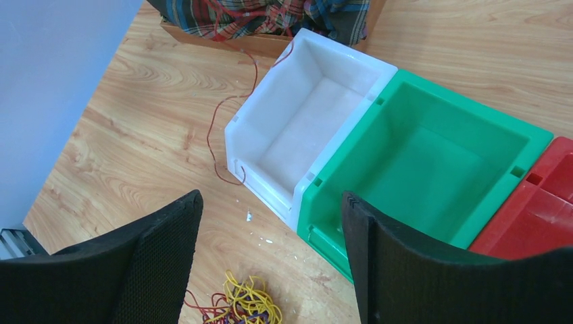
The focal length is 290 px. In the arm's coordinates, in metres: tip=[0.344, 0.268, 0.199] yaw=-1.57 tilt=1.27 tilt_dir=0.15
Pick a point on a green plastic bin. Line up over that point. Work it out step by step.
Green plastic bin: at (434, 158)
Spot straight below the gripper: (349, 236)
Offset right in the picture ≈ 0.092 m
Offset up in the picture ≈ 0.073 m
Picture right, in the arm's axes = (cos(yaw), sin(yaw)) = (cos(-1.57), sin(-1.57)) = (0.001, -1.000)
Picture up, in the arm's axes = (-sin(yaw), cos(yaw)) = (1.000, 0.001)
Move = offset right * picture right + offset up * picture up = 0.092 * (0.001, -1.000) + 0.073 * (1.000, 0.001) = (0.073, -0.092) m
Target = tip + move = (0.344, 0.268) + (0.073, -0.092) = (0.417, 0.176) m
Distance to move = sqrt(0.073^2 + (-0.092)^2) = 0.117 m
Lined up before moving (within 0.02 m)? 0.117 >= 0.02, so no
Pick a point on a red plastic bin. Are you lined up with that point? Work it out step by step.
Red plastic bin: at (528, 229)
Spot straight below the gripper: (349, 236)
Offset right in the picture ≈ 0.152 m
Offset up in the picture ≈ -0.001 m
Picture right, in the arm's axes = (cos(yaw), sin(yaw)) = (cos(-1.57), sin(-1.57)) = (0.001, -1.000)
Picture up, in the arm's axes = (-sin(yaw), cos(yaw)) = (1.000, 0.001)
Move = offset right * picture right + offset up * picture up = 0.152 * (0.001, -1.000) + (-0.001) * (1.000, 0.001) = (-0.001, -0.152) m
Target = tip + move = (0.344, 0.268) + (-0.001, -0.152) = (0.343, 0.116) m
Distance to move = sqrt((-0.001)^2 + (-0.152)^2) = 0.152 m
Lined up (within 0.02 m)? 0.152 >= 0.02, so no
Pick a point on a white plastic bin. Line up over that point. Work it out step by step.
White plastic bin: at (289, 127)
Spot straight below the gripper: (349, 236)
Offset right in the picture ≈ -0.066 m
Offset up in the picture ≈ 0.138 m
Picture right, in the arm's axes = (cos(yaw), sin(yaw)) = (cos(-1.57), sin(-1.57)) = (0.001, -1.000)
Picture up, in the arm's axes = (-sin(yaw), cos(yaw)) = (1.000, 0.001)
Move = offset right * picture right + offset up * picture up = -0.066 * (0.001, -1.000) + 0.138 * (1.000, 0.001) = (0.138, 0.066) m
Target = tip + move = (0.344, 0.268) + (0.138, 0.066) = (0.482, 0.334) m
Distance to move = sqrt(0.138^2 + 0.066^2) = 0.153 m
Lined up before moving (within 0.02 m)? 0.153 >= 0.02, so no
